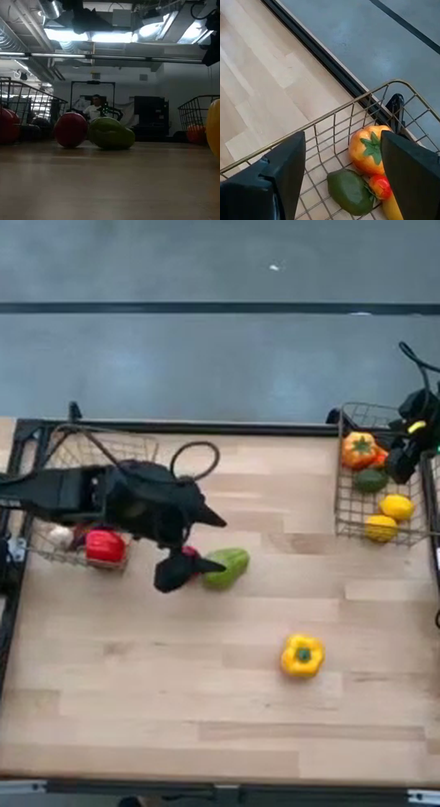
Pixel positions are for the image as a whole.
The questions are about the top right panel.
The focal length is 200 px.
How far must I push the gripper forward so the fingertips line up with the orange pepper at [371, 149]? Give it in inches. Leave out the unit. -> 6.4
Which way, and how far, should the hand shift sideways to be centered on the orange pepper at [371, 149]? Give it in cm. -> right by 5.9
